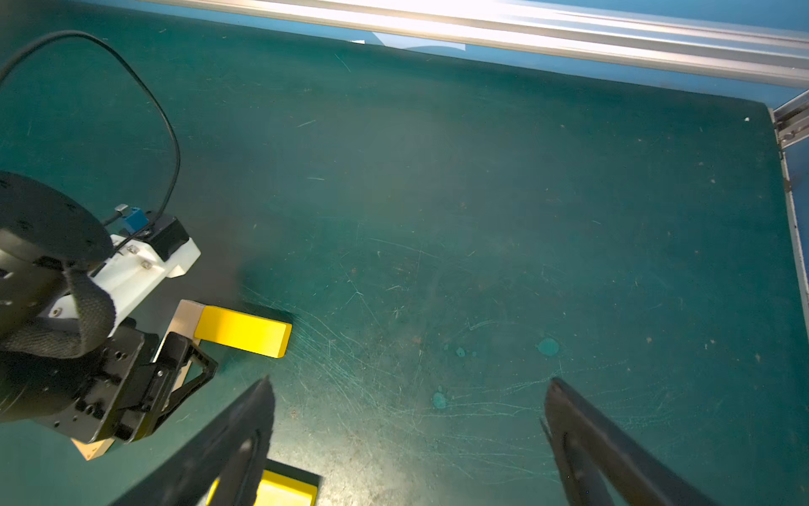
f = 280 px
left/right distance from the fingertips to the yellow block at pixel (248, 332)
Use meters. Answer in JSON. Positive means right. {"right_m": -0.156}
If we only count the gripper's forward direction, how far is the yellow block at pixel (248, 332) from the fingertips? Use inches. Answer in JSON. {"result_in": 6.1}
